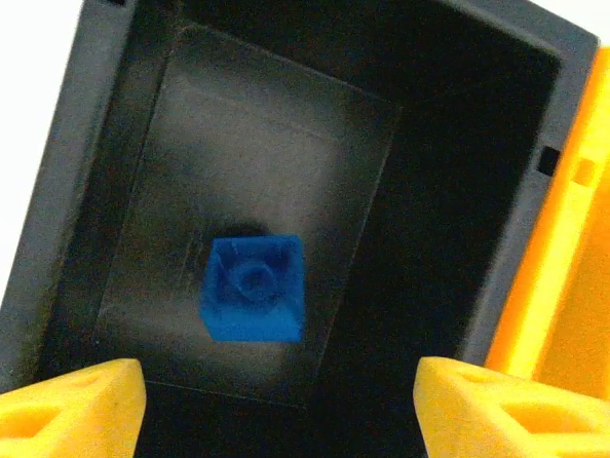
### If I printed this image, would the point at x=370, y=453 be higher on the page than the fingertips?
no

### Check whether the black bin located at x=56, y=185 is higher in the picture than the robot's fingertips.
yes

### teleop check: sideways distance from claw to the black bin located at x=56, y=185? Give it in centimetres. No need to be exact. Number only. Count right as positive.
-4

